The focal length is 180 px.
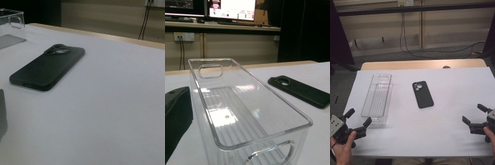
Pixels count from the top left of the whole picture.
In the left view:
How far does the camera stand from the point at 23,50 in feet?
1.37

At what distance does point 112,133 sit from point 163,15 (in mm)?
1428

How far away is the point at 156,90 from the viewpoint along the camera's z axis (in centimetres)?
26.7

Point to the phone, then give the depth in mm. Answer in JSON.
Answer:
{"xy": [48, 67], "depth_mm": 317}

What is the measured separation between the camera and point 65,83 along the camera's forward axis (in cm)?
29.0

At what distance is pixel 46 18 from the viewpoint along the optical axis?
1.37 meters

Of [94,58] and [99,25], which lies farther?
[99,25]

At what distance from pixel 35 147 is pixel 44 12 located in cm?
131.2

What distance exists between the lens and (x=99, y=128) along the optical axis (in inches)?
8.04

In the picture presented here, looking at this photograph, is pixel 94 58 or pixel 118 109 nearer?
pixel 118 109

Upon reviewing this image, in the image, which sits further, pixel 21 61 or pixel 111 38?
pixel 111 38

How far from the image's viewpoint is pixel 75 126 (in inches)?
8.12

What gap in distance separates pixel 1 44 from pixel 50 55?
0.15m

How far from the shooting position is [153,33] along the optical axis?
146.5 centimetres

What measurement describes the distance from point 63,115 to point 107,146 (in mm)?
68

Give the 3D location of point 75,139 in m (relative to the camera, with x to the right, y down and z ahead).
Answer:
(-0.007, 0.060, 0.190)

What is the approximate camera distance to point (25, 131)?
0.658 ft

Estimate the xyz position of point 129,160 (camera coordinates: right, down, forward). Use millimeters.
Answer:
(44, 72, 168)
